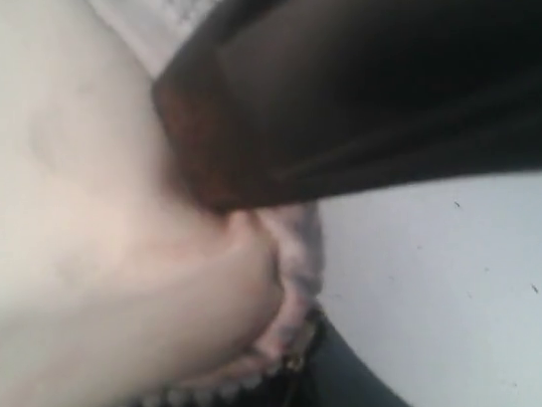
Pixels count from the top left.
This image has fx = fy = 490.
**Is distance camera to the spot at (419, 253) smaller than 21 inches? Return JSON.**
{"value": true}

**Is distance camera to the spot at (494, 392) smaller than 10 inches? Return JSON.**
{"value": true}

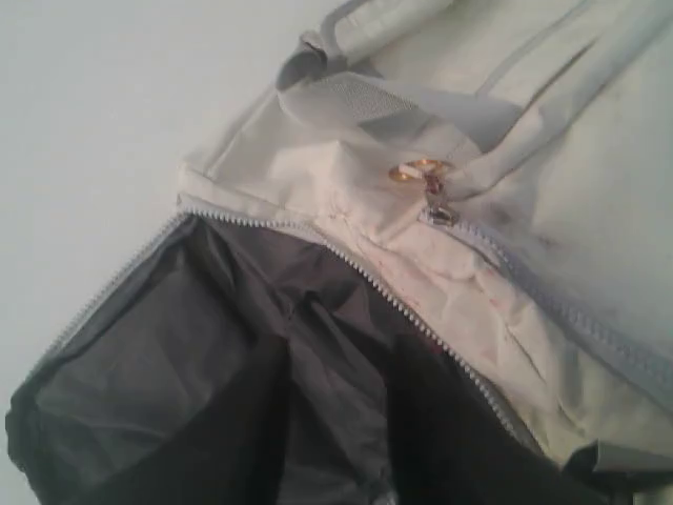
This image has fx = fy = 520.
**Is distance camera to the spot at (445, 439) smaller than 7 inches? Return JSON.**
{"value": true}

**Is distance camera to the spot at (536, 284) smaller than 5 inches? Return JSON.**
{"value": false}

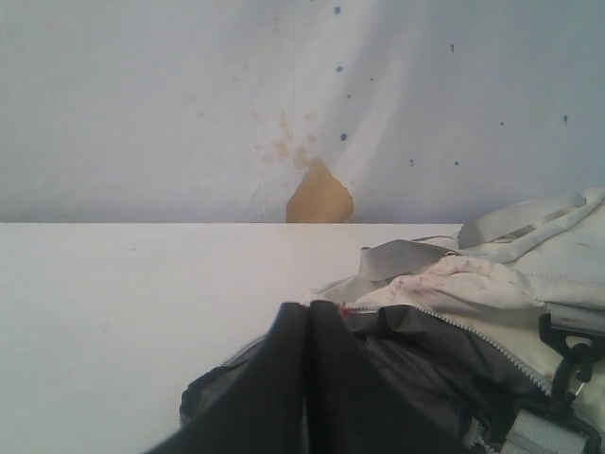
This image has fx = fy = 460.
**Is distance camera to the spot at (473, 185) smaller than 18 inches? Return JSON.**
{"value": false}

**Is distance camera to the spot at (105, 430) smaller than 34 inches? Return JSON.**
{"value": true}

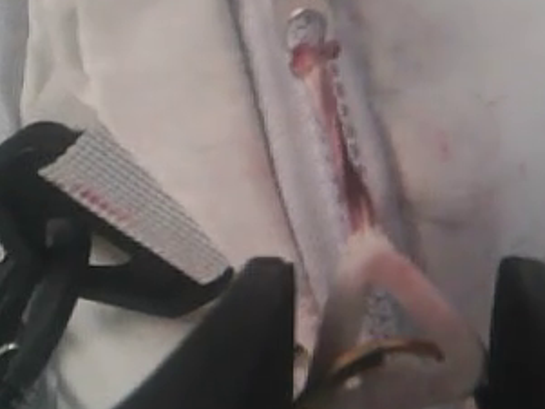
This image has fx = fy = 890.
**Is distance camera to the spot at (221, 315) smaller than 1.6 inches? Return JSON.**
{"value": false}

**Is distance camera to the spot at (243, 295) smaller than 3 inches? Return JSON.**
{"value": false}

